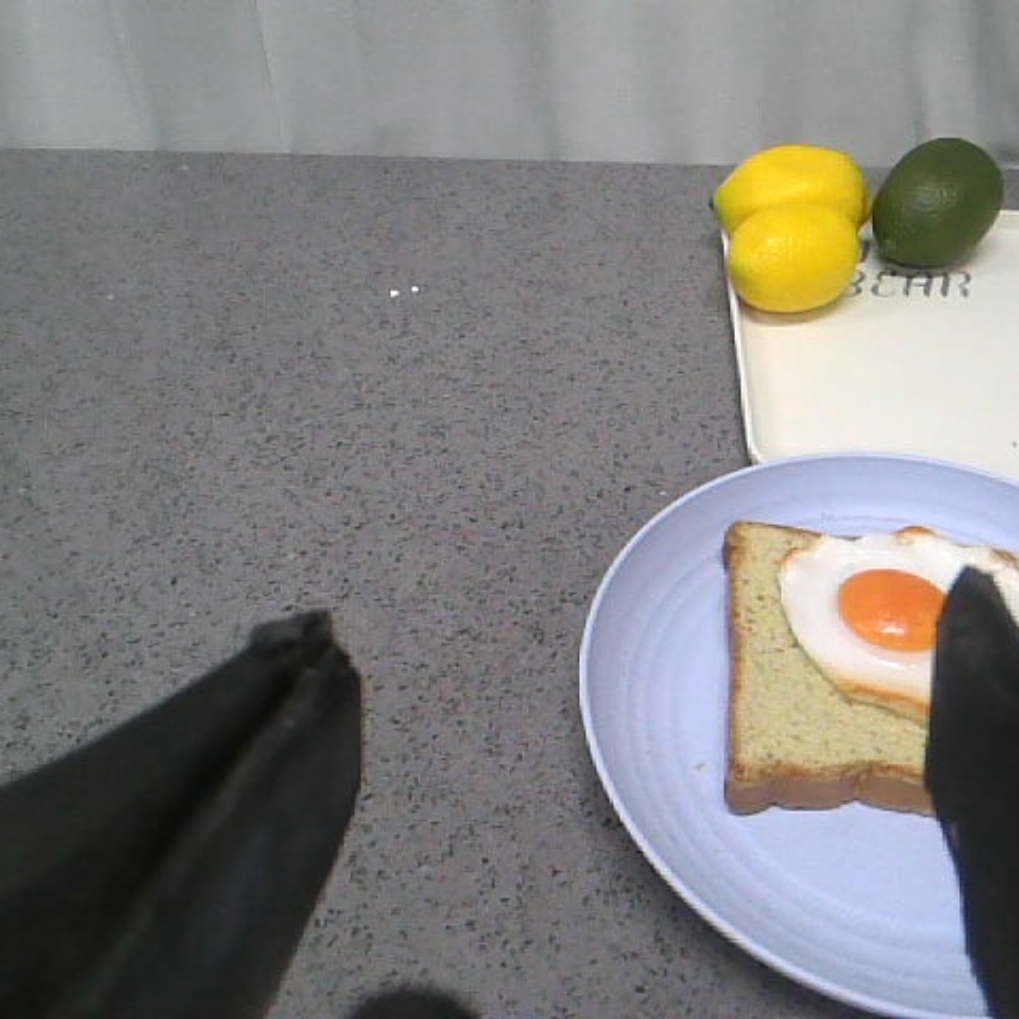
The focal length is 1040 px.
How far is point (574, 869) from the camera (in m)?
0.322
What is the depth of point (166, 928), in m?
0.073
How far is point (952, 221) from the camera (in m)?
0.579
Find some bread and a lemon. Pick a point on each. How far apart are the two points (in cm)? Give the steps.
Bread: at (809, 748), depth ≈ 32.8 cm
Lemon: at (790, 253), depth ≈ 53.8 cm
Difference in the image plane ≈ 19.9 cm
Depth difference = 53.8 - 32.8 = 21.0 cm
Total distance = sqrt(difference in the image plane^2 + depth difference^2) = sqrt(19.9^2 + 21.0^2) = 28.9 cm
